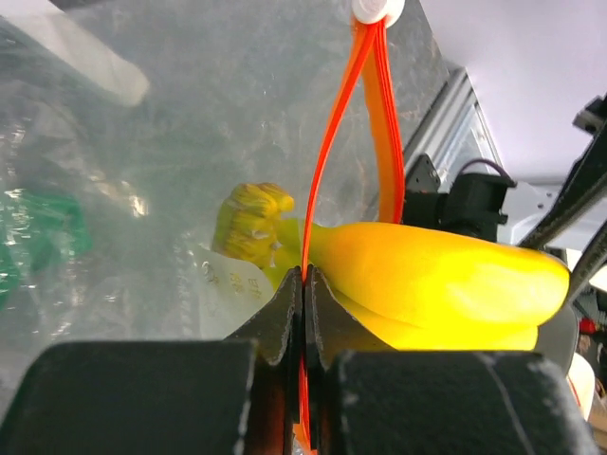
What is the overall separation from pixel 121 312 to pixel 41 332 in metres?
0.06

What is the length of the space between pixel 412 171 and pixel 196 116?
338 mm

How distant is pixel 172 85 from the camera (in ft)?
1.05

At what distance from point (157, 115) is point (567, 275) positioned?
1.015 ft

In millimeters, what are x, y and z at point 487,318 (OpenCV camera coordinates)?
(66, 33, 136)

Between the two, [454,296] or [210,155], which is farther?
[210,155]

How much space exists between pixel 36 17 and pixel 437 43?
0.59m

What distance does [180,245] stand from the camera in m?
0.33

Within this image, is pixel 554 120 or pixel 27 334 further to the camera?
pixel 554 120

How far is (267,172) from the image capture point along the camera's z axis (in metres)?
0.39

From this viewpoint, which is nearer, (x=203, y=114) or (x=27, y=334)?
(x=27, y=334)

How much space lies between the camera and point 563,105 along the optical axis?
62.4 centimetres

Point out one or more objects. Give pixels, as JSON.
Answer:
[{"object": "clear crinkly zip-top bag", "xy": [113, 217]}]

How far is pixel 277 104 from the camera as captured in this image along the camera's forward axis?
1.299 feet

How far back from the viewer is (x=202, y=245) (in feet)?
1.14

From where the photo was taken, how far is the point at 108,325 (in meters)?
0.30

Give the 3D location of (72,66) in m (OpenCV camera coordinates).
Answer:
(-0.165, -0.113, 0.256)

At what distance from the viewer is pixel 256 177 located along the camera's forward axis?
0.38 metres
